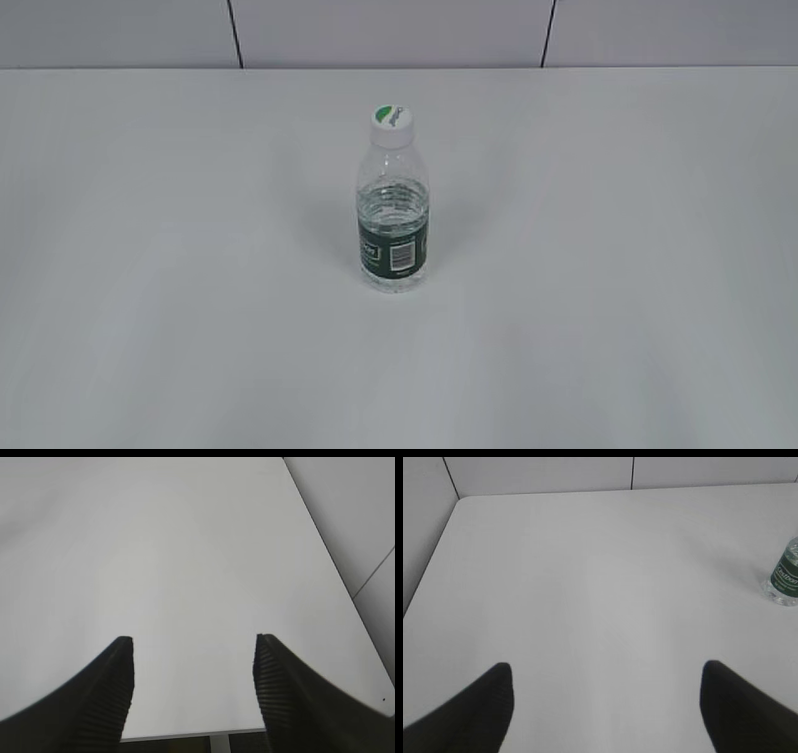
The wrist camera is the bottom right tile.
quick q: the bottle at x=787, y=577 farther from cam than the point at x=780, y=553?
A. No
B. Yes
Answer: A
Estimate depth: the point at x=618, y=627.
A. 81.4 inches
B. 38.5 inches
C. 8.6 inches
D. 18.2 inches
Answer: D
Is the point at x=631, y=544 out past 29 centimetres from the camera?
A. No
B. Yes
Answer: B
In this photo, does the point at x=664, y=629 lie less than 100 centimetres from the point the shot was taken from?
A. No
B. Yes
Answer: B
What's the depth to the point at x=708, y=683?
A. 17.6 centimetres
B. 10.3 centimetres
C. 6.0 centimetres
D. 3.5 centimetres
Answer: B
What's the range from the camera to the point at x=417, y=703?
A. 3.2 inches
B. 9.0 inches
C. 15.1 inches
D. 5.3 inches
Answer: C
